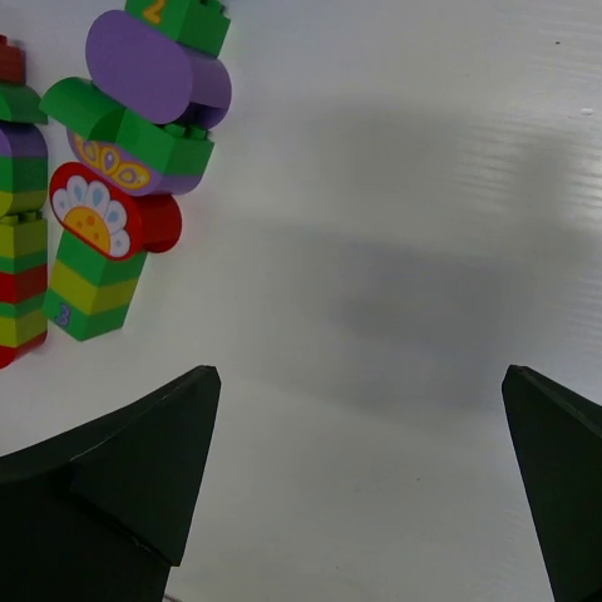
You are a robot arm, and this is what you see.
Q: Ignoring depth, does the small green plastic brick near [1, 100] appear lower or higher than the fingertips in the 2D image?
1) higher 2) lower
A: 1
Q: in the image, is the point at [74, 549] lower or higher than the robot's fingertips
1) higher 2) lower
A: 2
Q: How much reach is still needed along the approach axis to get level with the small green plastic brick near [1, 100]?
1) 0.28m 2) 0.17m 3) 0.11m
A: 2
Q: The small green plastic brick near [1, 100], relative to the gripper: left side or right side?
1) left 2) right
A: 1
